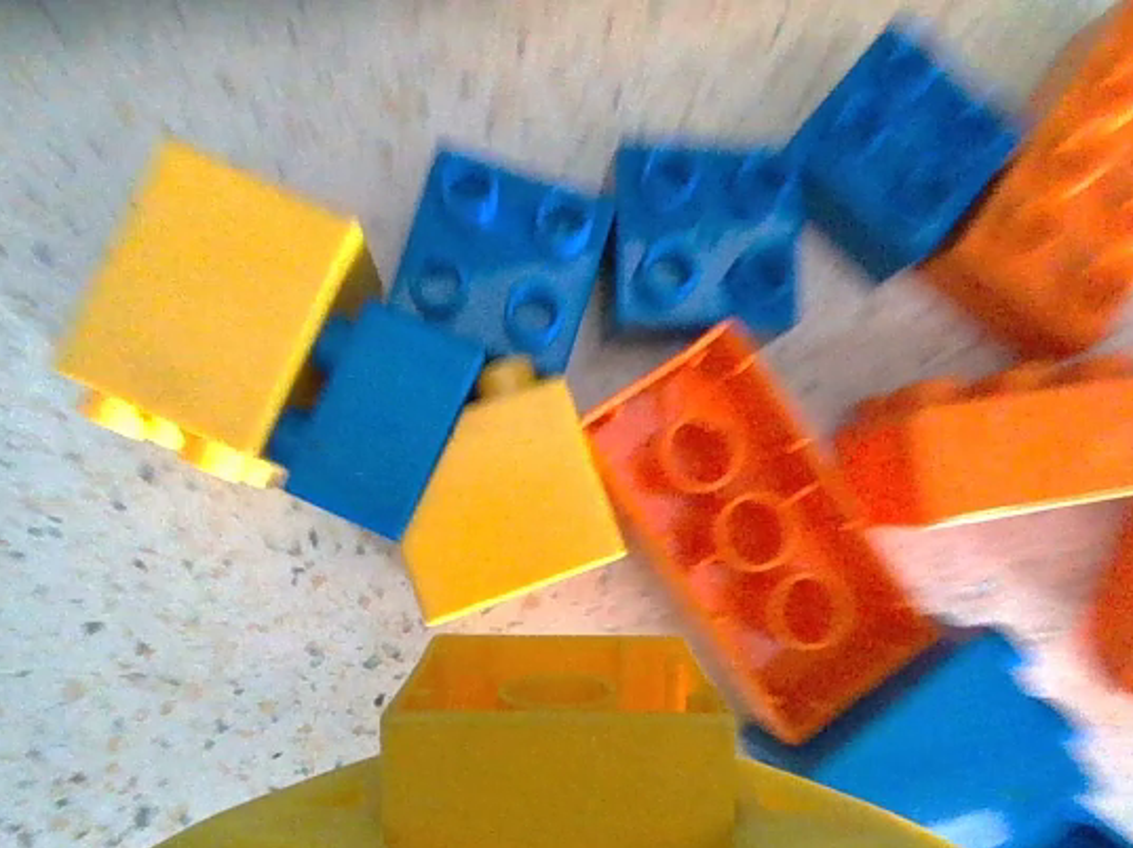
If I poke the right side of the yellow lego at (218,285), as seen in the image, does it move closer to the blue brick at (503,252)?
no
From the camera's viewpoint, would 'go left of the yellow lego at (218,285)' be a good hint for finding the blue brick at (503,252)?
no
